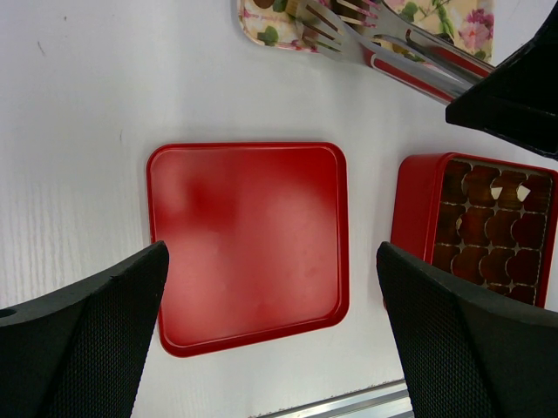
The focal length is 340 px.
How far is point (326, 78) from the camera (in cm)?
33.3
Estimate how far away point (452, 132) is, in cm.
39.5
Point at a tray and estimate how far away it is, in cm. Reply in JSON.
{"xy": [466, 21], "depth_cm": 38.4}
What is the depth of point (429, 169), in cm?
33.3
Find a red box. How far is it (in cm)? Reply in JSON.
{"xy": [475, 230], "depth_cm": 36.0}
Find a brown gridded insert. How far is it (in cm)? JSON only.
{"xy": [494, 206], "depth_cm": 36.8}
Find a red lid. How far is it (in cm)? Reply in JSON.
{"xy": [248, 217], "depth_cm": 31.7}
